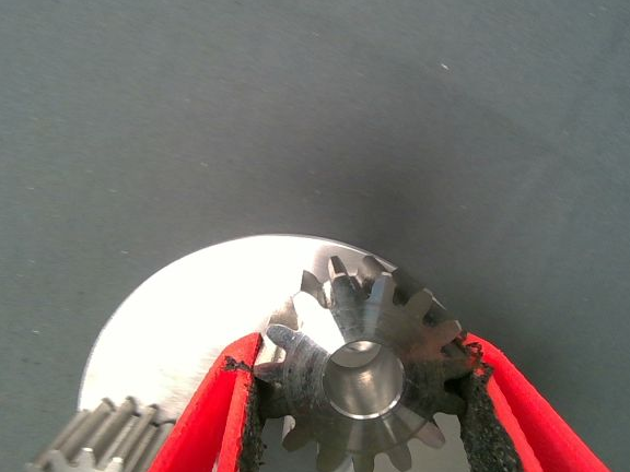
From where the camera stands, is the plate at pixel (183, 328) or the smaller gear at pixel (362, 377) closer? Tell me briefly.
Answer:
That would be the smaller gear.
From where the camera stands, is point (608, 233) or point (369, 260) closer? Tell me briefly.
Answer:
That would be point (369, 260).
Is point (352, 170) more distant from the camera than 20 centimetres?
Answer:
No
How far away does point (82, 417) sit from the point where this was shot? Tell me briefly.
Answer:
Estimated at 13.0 centimetres.
